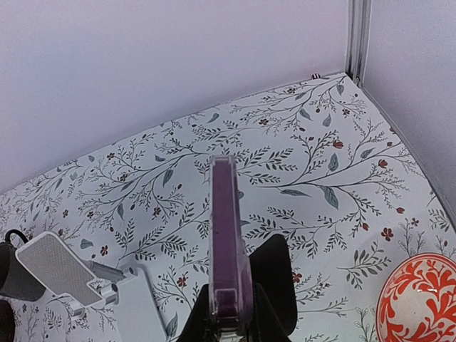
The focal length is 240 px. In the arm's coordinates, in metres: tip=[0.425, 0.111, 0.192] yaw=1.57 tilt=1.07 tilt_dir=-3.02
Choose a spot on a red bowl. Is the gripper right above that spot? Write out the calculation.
Red bowl: pixel (417, 301)
Spot straight below the gripper: (232, 294)
Error right in the image ≈ 0.167 m
Error up in the image ≈ -0.026 m
Image right, in the arm's axes = (cos(yaw), sin(yaw)) = (cos(1.57), sin(1.57)) = (0.001, 1.000)
Image up, in the arm's axes = (-sin(yaw), cos(yaw)) = (-1.000, 0.001)
Move = error right · image right + error up · image up = 0.167 · (0.001, 1.000) + (-0.026) · (-1.000, 0.001) = (0.026, 0.167) m
Goal = tip + move = (0.425, 0.111) + (0.026, 0.167) = (0.451, 0.278) m
Length of the move = √(0.026² + 0.167²) = 0.169 m
Lined up (within 0.02 m)? 0.169 ≥ 0.02, so no
